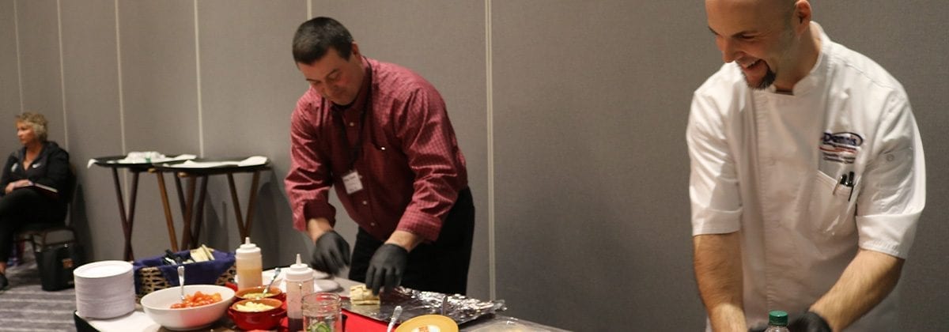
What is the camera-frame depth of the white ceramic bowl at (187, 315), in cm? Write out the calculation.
Edge pixels: (140, 305), (235, 293)
True size parallel to the image plane ≈ 21.8 cm
Apparent size = sqrt((235 - 140)^2 + (305 - 293)^2) = 96 px
Focal length ≈ 800 px
Distance from the camera = focal length * true size / apparent size = 800 * 21.8 / 96 = 181.7 cm
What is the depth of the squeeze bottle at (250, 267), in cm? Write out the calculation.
Edge pixels: (248, 237), (248, 288)
True size parallel to the image plane ≈ 12.9 cm
Apparent size = 288 - 237 = 51 px
Distance from the camera = focal length * true size / apparent size = 800 * 12.9 / 51 = 202.4 cm
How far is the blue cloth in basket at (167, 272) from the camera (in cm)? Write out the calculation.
Edge pixels: (134, 277), (235, 263)
True size parallel to the image plane ≈ 26.6 cm
Apparent size = sqrt((235 - 134)^2 + (277 - 263)^2) = 102 px
Distance from the camera = focal length * true size / apparent size = 800 * 26.6 / 102 = 208.6 cm
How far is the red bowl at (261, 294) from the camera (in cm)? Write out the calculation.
Edge pixels: (235, 293), (283, 292)
True size parallel to the image plane ≈ 11.6 cm
Apparent size = sqrt((283 - 235)^2 + (293 - 292)^2) = 48 px
Distance from the camera = focal length * true size / apparent size = 800 * 11.6 / 48 = 193.3 cm
